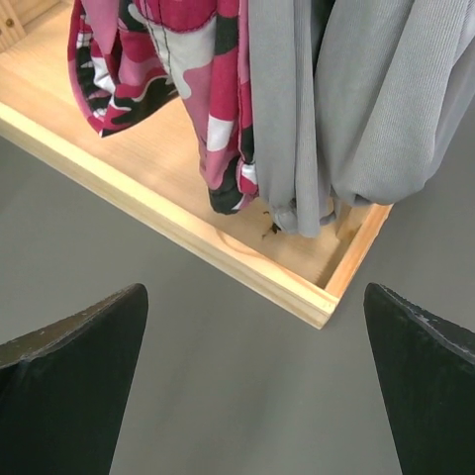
Along the gripper's pointing direction, how far is the fingertip plane from the pink patterned garment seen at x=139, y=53? Answer: 140mm
how much further does the gripper need to advance to be level with the ribbed grey trousers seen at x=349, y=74 Answer: 99mm
Is the pink patterned garment located on the left relative to the gripper in this image? Answer yes or no. Answer: yes
